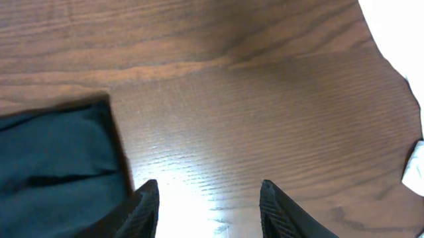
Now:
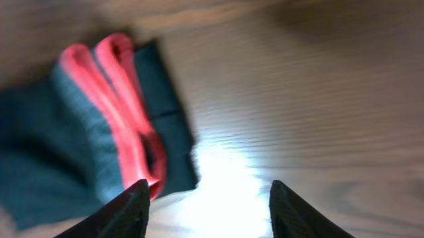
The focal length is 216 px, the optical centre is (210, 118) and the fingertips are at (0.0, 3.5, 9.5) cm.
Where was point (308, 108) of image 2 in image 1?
[248, 153]
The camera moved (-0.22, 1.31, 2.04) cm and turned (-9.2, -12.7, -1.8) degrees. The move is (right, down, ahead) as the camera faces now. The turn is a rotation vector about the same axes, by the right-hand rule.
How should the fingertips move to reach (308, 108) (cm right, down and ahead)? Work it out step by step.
Match in image 1: (248, 153)
Lens distortion: small
Corrected for the turn = (248, 153) rotated by (9.2, 12.7, 1.8) degrees = (299, 121)
Shift in y = 121 - 108 = 13 px
Pixels from centre = 121 - 118 = 3 px
Depth = (focal length * move down - pixels from centre * move ahead) / shift = (216 * 1.31 - 3 * 2.04) / 13 = (282.96 - 6.12) / 13 = 276.84 / 13 = 21.3 cm
Right of the camera ≈ 9.8 cm
Down from the camera ≈ -0.9 cm
Offset = (right, down, depth) - fingertips = (9.8, -0.9, 21.3) - (0.0, 3.5, 9.5) = (9.8, -4.4, 11.8) cm
Between the fingers? no
